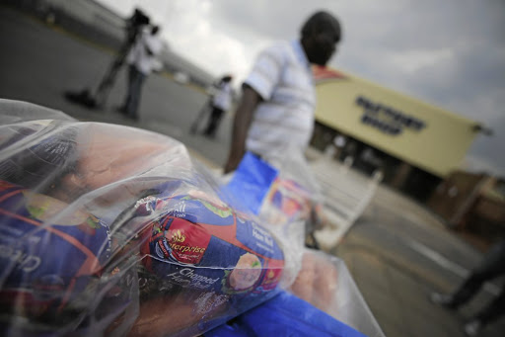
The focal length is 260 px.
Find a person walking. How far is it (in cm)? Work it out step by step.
Position in the image: (283, 92)
Edges: (230, 171), (328, 13)
Span in the image = sqrt((328 - 230)^2 + (171 - 13)^2) = 186 px
Physical span: about 88.0 cm
Depth = focal length * physical span / span in the image = 260 * 88.0 / 186 = 123.0 cm
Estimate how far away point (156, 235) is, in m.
0.664
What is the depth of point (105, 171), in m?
0.737
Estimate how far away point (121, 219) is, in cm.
66.8
